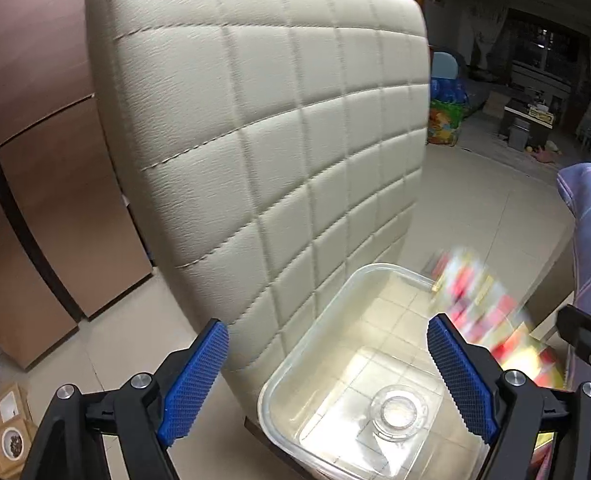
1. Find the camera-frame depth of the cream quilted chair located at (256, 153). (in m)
That's 0.182 m.
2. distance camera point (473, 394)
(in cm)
Approximately 6.6 cm.
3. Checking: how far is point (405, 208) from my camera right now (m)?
I'd say 0.422 m.
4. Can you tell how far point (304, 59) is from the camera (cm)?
Estimated at 19.1 cm.
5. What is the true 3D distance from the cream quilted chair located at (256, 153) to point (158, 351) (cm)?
roughly 101.1 cm
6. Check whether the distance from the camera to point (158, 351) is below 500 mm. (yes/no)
no
